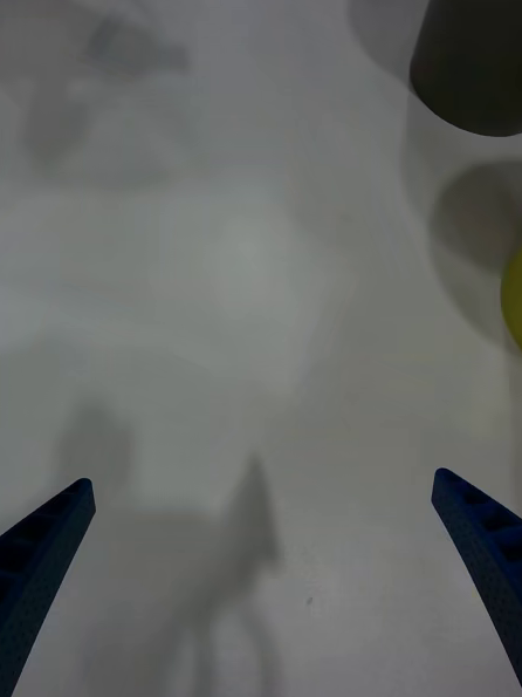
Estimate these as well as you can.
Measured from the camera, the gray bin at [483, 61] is 40.1 centimetres away.
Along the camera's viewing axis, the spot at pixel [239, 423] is 32.7 centimetres out.
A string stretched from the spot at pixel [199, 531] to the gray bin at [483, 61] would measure 45.0 centimetres.
